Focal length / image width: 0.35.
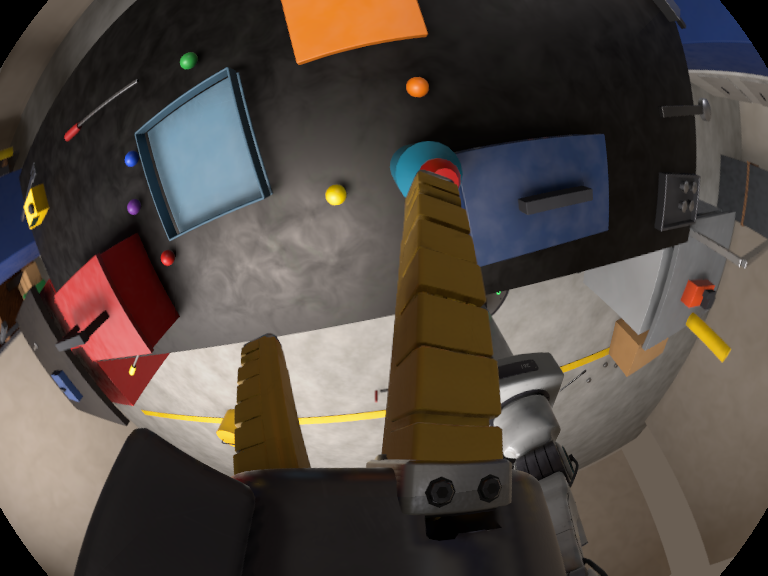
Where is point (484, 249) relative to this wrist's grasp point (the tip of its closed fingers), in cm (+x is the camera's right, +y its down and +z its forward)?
(14.6, -7.3, 21.9)

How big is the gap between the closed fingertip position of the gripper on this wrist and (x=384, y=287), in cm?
32.7

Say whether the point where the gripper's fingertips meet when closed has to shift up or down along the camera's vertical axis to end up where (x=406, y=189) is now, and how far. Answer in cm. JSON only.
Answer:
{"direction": "up", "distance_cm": 11.3}

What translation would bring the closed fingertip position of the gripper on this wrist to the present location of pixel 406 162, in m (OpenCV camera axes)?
(0.024, -0.136, 0.092)

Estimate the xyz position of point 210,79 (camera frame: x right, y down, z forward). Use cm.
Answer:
(-25.7, -30.8, 24.8)

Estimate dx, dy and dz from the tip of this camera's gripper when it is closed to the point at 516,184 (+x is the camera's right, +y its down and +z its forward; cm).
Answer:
(18.2, -15.8, 17.2)

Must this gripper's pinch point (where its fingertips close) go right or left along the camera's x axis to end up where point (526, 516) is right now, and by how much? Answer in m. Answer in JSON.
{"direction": "right", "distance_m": 0.027}

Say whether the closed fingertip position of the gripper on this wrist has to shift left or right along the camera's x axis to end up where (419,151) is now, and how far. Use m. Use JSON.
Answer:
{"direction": "right", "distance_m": 0.036}

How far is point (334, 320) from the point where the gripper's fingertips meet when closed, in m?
0.375

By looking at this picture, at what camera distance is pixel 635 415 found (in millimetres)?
2749

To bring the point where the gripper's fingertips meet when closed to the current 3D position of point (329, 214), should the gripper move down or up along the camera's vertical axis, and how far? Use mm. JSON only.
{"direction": "up", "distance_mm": 133}

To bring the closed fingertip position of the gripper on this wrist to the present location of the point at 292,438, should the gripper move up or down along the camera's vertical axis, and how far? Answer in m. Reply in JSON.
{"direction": "down", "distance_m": 0.035}

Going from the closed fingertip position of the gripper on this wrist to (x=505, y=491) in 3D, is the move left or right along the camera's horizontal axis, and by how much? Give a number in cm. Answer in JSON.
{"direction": "right", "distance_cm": 2.2}

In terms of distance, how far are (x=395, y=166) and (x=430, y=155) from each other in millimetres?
43

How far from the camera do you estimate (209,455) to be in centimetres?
273.3

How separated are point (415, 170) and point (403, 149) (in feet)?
0.192

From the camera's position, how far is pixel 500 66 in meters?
0.280

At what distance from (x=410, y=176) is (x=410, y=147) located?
0.031m

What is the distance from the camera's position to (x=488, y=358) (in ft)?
0.155

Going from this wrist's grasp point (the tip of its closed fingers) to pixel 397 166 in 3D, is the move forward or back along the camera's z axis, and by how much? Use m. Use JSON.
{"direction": "forward", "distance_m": 0.099}
